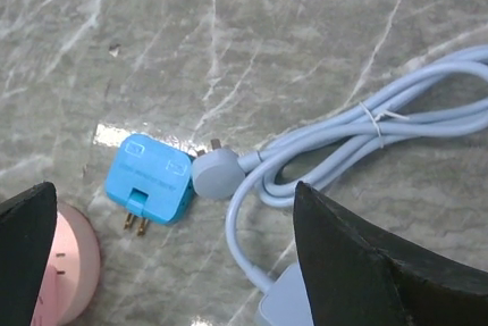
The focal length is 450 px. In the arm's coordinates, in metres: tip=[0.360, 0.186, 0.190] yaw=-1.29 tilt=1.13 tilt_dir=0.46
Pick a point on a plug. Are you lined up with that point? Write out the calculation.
Plug: pixel (150, 173)
Where the gripper would land if lowered vertically: (276, 219)
Gap right in the picture ≈ -0.089 m
Gap up in the picture ≈ 0.034 m
Picture right, in the arm's axes = (cos(yaw), sin(yaw)) = (cos(-1.29), sin(-1.29)) = (0.277, -0.961)
Picture up, in the arm's axes = (-sin(yaw), cos(yaw)) = (0.961, 0.277)
Move = gap right · picture right + gap up · picture up = -0.089 · (0.277, -0.961) + 0.034 · (0.961, 0.277) = (0.008, 0.095) m
Goal = tip + move = (0.360, 0.186) + (0.008, 0.095) = (0.368, 0.281) m
Length of the move = √(0.008² + 0.095²) = 0.095 m
Lined up (within 0.02 m)? 0.095 ≥ 0.02, so no
